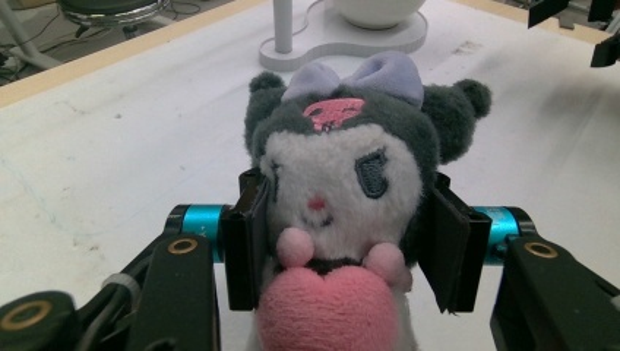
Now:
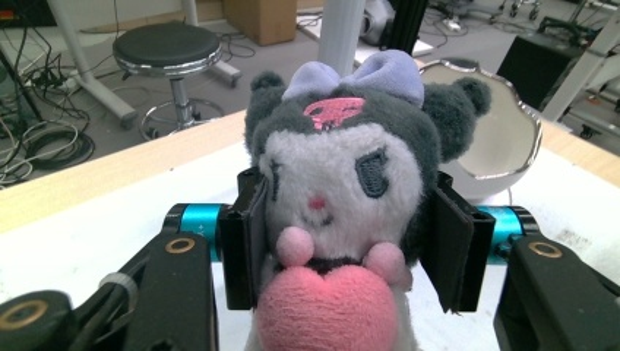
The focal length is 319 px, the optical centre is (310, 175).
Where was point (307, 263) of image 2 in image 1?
moved
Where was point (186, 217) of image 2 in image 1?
on the gripper
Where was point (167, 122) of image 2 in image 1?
hidden
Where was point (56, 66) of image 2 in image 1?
out of view
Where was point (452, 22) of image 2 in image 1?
out of view
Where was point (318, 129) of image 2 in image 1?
moved
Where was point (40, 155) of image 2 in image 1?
hidden
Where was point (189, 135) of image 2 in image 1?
[169, 27]
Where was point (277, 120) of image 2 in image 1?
on the gripper
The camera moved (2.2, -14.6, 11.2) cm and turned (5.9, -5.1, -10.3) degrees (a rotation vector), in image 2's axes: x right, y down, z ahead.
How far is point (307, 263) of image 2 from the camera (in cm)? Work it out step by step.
Same point in image 1: it moved, so can't triangulate
Estimated depth: about 8.2 cm
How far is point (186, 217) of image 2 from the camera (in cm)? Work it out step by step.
Same point in image 1: it moves with the camera, so can't triangulate
Estimated depth: about 8.2 cm
